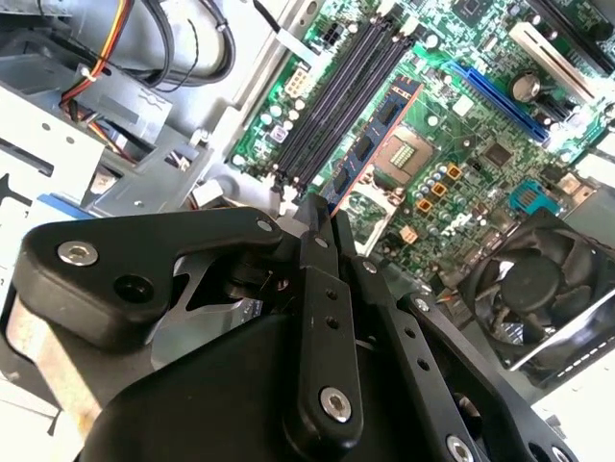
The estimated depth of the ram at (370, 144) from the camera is 0.151 m.
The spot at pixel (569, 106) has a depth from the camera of 0.295 m.
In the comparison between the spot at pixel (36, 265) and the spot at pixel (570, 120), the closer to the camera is the spot at pixel (36, 265).
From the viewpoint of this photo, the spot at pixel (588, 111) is 0.303 m away.
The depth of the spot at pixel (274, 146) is 0.313 m.
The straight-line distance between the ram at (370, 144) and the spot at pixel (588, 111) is 0.261 m.
